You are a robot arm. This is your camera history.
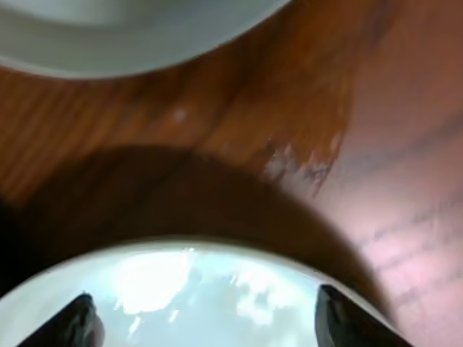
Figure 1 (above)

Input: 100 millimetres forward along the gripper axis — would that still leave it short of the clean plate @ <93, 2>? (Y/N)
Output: N
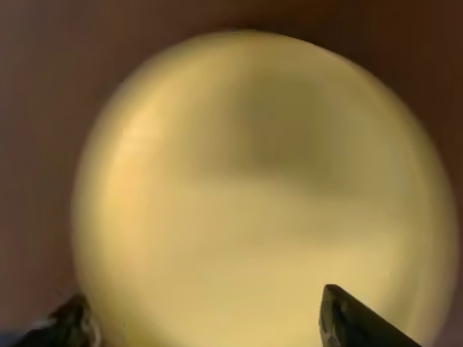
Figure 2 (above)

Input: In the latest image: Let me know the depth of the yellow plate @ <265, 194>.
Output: 212 millimetres
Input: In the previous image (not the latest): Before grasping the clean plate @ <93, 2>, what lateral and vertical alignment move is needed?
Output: left 34 millimetres, up 72 millimetres
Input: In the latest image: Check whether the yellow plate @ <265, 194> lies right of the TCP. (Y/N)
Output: Y
